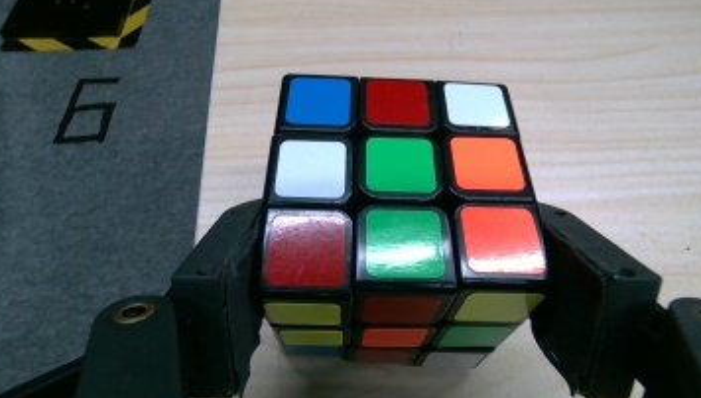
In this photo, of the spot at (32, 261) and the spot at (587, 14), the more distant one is the spot at (32, 261).
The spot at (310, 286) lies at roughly 2.7 in from the camera.
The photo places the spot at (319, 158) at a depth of 3.1 in.
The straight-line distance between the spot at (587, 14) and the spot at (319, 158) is 8.2 in.
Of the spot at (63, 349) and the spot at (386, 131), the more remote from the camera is the spot at (63, 349).
